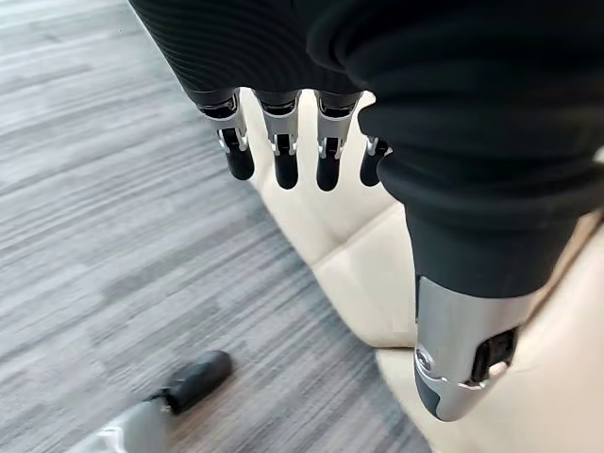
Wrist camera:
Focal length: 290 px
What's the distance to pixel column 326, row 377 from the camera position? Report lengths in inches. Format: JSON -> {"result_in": 23.4}
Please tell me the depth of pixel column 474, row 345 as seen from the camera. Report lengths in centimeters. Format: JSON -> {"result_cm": 7.2}
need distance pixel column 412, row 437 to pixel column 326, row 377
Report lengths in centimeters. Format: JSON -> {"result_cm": 21.9}
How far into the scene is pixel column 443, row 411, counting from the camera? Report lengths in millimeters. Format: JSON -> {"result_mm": 91}
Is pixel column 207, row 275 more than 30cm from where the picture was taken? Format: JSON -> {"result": true}
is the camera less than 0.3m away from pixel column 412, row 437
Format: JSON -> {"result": false}
